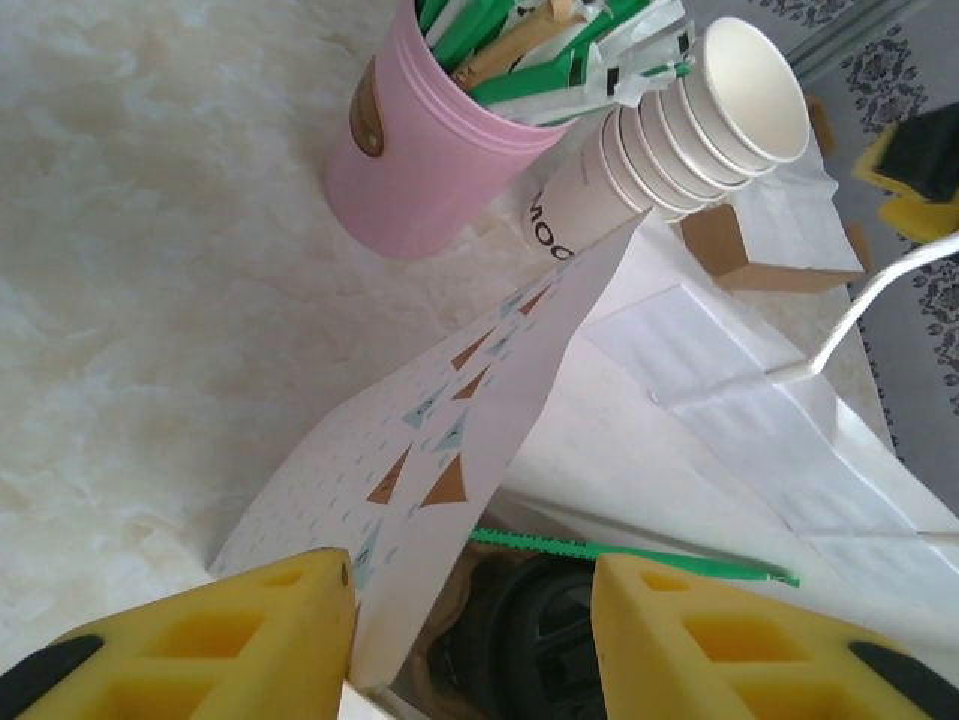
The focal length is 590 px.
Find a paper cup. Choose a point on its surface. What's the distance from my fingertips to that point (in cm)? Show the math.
Where the fingertips would meet: at (474, 580), depth ≈ 9.4 cm
Paper cup: at (743, 90), depth ≈ 32.9 cm
Forward = object depth - fingertip depth = 32.9 - 9.4 = 23.5 cm
Right of the fingertips ≈ 15.4 cm
Down from the fingertips ≈ -18.9 cm
Total distance = sqrt(forward^2 + right^2 + down^2) = sqrt(23.5^2 + 15.4^2 + (-18.9)^2) = 33.9 cm
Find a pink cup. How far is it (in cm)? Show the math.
Location: (421, 158)
Edges: (356, 96), (487, 205)
Size in pixels = sqrt((487 - 356)^2 + (205 - 96)^2) = 170 px
Physical size ≈ 9.6 cm
Distance from the camera = focal length * physical size / size in pixels = 590 * 9.6 / 170 = 33.3 cm
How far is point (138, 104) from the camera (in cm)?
35.1
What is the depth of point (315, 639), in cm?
7.4
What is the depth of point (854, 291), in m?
0.729
